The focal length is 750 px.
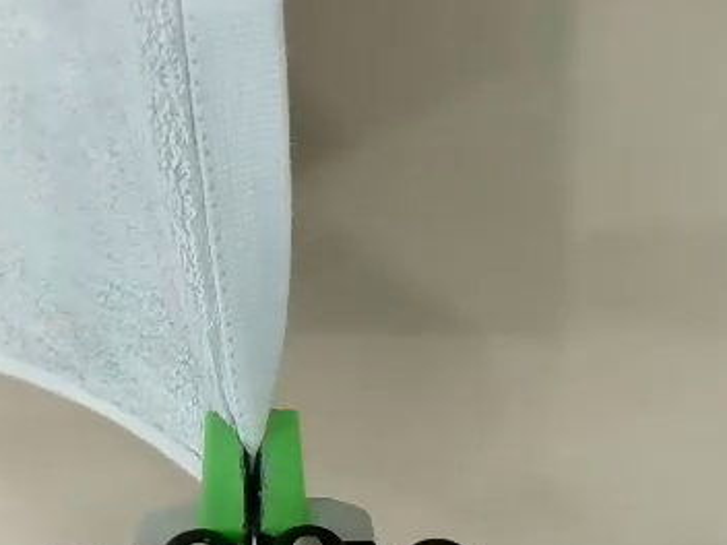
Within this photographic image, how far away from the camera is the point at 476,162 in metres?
0.216

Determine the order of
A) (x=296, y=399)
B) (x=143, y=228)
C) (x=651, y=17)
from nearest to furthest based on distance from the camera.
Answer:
(x=651, y=17)
(x=143, y=228)
(x=296, y=399)

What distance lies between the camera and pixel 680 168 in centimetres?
21.3

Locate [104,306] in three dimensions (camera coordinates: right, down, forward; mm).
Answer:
(-83, 11, 232)

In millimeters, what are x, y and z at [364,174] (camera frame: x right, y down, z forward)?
(1, -29, 219)

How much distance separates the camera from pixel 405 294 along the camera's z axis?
0.760 feet

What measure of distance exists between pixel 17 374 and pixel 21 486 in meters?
0.054

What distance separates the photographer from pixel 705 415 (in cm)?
24.2

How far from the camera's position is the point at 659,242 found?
0.221m

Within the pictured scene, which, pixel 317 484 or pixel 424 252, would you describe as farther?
pixel 317 484

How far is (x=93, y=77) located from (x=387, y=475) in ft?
0.536

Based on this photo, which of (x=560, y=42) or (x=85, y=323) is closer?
(x=560, y=42)

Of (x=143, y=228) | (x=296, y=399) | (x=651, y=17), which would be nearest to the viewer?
(x=651, y=17)

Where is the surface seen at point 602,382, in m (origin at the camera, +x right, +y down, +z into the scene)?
(0.080, 0.036, 0.239)

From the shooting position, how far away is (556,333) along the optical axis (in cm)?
23.4

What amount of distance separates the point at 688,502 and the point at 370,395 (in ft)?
0.424

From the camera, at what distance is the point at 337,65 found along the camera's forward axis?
0.207m

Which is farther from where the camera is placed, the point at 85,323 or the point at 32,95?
the point at 85,323

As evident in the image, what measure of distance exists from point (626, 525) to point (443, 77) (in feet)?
0.574

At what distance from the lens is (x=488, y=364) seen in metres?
0.239

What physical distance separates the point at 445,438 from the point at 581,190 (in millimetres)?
94

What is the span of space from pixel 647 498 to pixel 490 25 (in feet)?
0.571

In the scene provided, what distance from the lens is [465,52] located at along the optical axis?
20.5 cm
